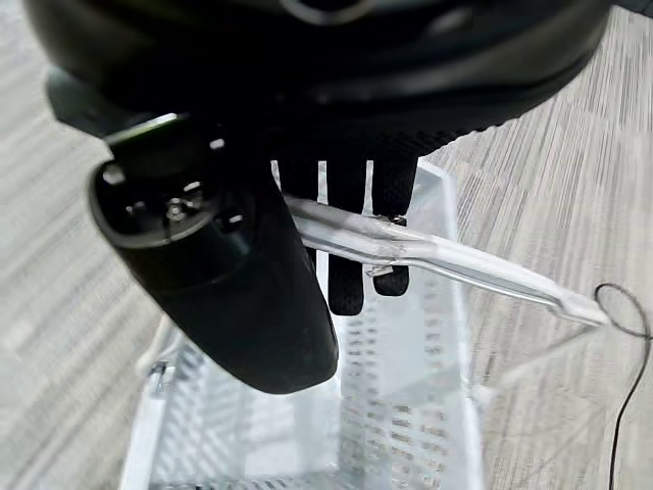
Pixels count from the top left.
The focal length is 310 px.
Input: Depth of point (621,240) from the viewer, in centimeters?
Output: Close to 83.2 cm.
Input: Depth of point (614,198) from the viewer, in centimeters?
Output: Close to 89.7 cm.
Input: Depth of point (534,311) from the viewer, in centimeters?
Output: Close to 71.6 cm.
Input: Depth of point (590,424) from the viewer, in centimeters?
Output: Close to 61.6 cm.
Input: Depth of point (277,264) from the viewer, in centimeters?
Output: Close to 6.6 cm.
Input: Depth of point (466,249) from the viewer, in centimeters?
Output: Close to 11.1 cm.
